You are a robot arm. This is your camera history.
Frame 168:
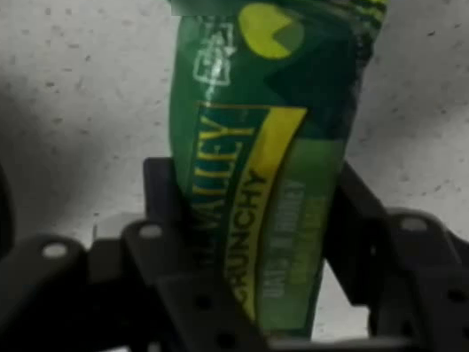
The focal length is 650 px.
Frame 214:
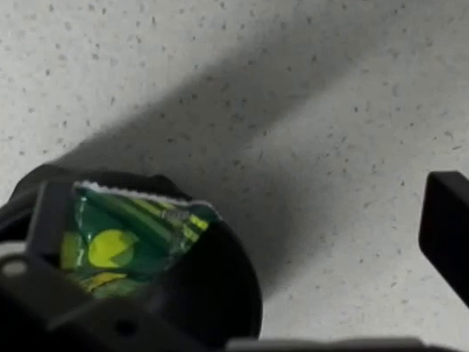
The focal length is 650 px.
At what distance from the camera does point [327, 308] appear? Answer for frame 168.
~33.2 cm
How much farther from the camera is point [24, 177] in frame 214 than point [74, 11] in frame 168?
4.7 cm
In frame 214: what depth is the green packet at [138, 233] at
~20.0 cm
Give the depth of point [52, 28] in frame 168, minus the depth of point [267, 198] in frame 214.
-8.5 cm
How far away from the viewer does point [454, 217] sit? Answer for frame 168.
~31.5 cm
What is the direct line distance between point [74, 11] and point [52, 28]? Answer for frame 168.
~1.0 cm
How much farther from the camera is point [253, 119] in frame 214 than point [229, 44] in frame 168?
15.6 cm
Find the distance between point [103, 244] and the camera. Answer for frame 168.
~13.1 cm
